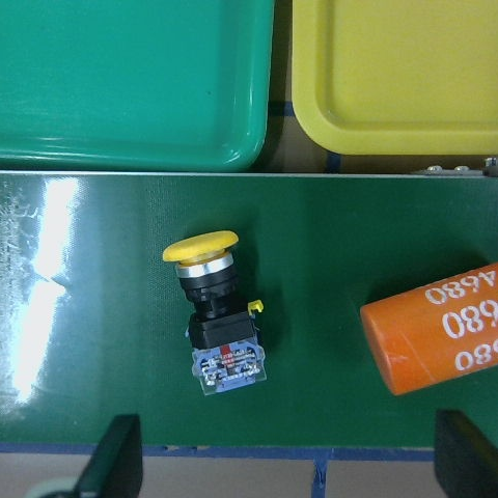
(1) Turning the photo upside down by flipping it top to bottom, on which side would the orange cylinder at <469, 322> appear, left or right?
a: left
b: right
Solution: b
(2) If you tore the picture into two strips with a vertical tear separating the yellow-capped button at <201, 248> from the orange cylinder at <469, 322>, which strip would the orange cylinder at <469, 322> be on, the left or right strip?
a: left
b: right
Solution: b
